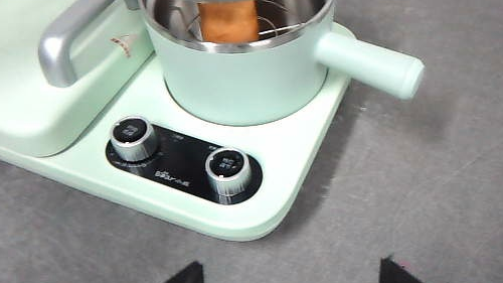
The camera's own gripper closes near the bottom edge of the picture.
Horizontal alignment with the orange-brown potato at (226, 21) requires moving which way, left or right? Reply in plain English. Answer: In this image, the orange-brown potato at (226, 21) sits on the gripper's left.
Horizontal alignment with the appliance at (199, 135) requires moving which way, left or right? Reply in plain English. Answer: In this image, the appliance at (199, 135) sits on the gripper's left.
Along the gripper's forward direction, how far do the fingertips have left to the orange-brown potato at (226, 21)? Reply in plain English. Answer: Depth-wise, along the approach, the orange-brown potato at (226, 21) lies in front of the fingers by 0.269 meters.
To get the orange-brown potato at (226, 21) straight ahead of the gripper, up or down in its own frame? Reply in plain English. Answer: In the gripper's own frame, pointing straight at the orange-brown potato at (226, 21) requires the gripper to move up.
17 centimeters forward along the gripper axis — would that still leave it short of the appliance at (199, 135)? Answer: Yes.
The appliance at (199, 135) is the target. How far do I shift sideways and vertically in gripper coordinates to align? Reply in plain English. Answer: The in-plane displacement from the gripper axis to the appliance at (199, 135) amounts to 0.077 meters left and 0.043 meters down.
